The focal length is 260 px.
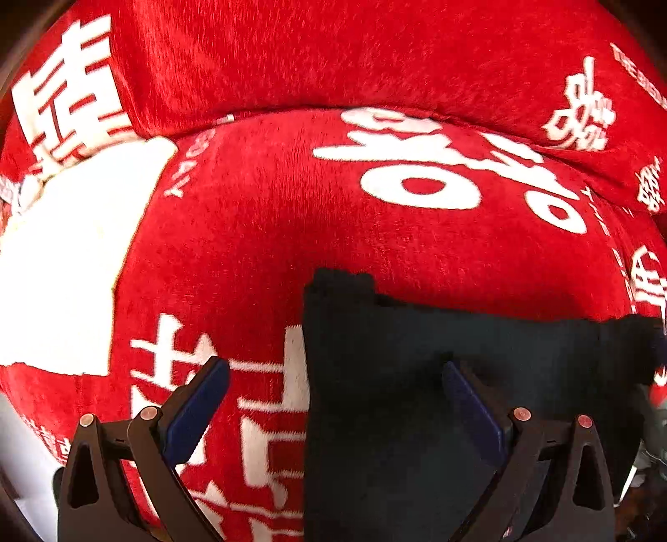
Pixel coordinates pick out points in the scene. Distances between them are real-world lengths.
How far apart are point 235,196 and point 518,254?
0.894 feet

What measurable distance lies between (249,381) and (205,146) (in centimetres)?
28.9

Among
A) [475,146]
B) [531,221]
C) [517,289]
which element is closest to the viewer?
[517,289]

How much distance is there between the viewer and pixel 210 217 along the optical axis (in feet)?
0.70

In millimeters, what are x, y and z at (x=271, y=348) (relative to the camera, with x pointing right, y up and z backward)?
(-42, -43, -163)

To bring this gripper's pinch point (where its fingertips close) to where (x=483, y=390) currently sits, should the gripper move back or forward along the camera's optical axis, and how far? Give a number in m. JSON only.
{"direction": "back", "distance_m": 0.046}

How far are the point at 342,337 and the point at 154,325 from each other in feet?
0.51

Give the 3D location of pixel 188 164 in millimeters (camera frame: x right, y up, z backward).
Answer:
(-181, 147, -256)

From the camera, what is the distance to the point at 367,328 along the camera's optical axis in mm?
133

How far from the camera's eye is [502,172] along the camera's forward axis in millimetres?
241

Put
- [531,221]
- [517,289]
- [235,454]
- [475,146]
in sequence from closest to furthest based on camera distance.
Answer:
[235,454] < [517,289] < [531,221] < [475,146]

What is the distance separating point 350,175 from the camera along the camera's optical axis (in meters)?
0.23

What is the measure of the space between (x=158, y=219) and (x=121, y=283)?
7.8 centimetres

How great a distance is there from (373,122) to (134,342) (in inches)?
13.61

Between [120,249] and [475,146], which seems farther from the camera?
[475,146]

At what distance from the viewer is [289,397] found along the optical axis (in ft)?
0.50

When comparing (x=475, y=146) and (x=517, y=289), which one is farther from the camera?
(x=475, y=146)

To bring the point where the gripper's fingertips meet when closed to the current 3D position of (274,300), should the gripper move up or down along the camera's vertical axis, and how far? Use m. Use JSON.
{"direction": "up", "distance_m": 0.023}

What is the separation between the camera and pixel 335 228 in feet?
0.66

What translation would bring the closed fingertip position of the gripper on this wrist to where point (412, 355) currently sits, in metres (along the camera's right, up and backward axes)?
(0.042, -0.004, 0.000)

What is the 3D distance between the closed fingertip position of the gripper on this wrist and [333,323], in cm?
1.4

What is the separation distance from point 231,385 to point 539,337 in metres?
0.21

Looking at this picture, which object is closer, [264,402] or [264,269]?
[264,402]

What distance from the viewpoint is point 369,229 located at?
0.20 metres

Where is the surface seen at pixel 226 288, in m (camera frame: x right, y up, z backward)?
(-0.081, -0.004, -0.181)

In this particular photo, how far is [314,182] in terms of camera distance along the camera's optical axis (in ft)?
0.74

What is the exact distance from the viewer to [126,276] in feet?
0.63
